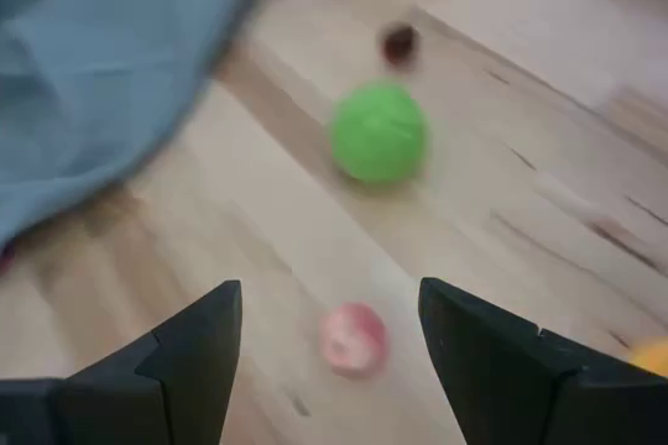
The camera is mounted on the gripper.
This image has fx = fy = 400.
I'd like the distance from the camera to the green toy fruit @ (379, 127). Report lengths in centimetres. A rough figure will do.
19 centimeters

I'm wondering whether the green toy fruit @ (379, 127) is less wide than 3 centimeters. Reply YES or NO.
NO

